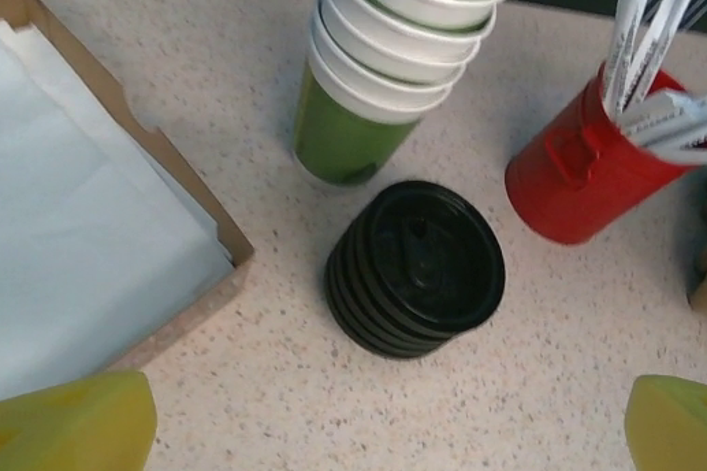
**Moving the gripper left: does that take it away from the cardboard tray located at <15, 6>? Answer in JSON.**
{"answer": false}

**Looking at the photo, should the gripper move up or down to increase its distance from the cardboard tray located at <15, 6>? Answer in JSON.**
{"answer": "down"}

